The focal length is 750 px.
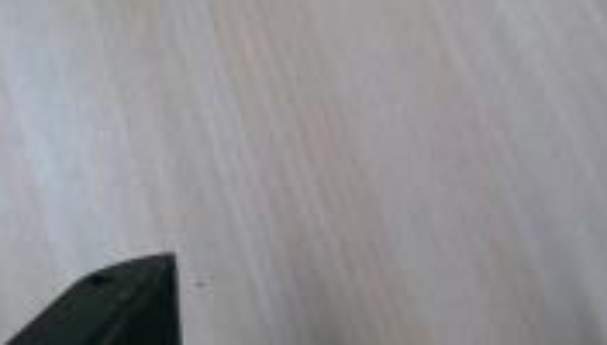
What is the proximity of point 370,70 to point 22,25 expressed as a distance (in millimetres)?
69

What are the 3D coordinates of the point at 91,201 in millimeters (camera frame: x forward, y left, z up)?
(144, 39, -6)

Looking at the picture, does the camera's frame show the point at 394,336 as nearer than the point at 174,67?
Yes

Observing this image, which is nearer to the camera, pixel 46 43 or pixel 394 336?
pixel 394 336

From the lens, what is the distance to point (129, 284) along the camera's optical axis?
0.08 m

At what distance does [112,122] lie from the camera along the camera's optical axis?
149 mm

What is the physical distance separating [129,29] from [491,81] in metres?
0.07

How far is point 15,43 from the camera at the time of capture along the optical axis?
15.6cm

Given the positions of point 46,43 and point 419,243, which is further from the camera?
point 46,43

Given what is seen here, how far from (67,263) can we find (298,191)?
0.04m

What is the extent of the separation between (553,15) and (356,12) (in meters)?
0.04

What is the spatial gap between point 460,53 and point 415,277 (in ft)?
0.15

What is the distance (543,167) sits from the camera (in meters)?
0.14

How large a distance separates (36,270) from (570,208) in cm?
9.8

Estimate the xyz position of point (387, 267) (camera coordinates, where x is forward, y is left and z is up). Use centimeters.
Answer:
(13.4, -1.5, -1.7)

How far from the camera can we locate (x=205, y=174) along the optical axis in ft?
0.47

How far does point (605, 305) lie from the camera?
12.7 cm

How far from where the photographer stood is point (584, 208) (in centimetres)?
13.3

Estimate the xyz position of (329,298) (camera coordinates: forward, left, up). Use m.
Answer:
(0.134, -0.005, -0.023)

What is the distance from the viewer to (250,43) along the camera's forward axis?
0.15 m

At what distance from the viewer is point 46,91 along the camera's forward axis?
0.499ft
